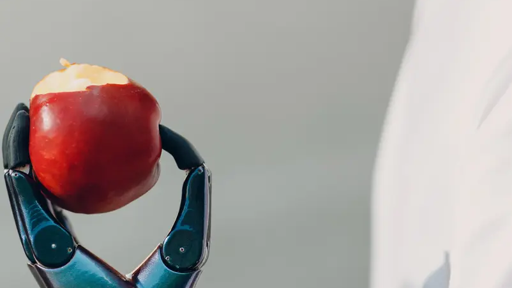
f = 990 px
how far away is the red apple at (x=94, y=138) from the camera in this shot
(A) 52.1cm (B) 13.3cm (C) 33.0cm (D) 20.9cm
(A)
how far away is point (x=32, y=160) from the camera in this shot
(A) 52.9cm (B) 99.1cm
(A)
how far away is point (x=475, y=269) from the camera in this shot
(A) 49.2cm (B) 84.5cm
(A)
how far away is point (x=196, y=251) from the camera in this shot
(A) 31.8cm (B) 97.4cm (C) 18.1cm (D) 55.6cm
(D)
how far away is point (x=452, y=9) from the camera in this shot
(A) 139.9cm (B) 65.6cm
(B)
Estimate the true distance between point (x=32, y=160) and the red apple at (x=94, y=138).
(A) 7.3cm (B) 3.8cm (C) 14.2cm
(B)
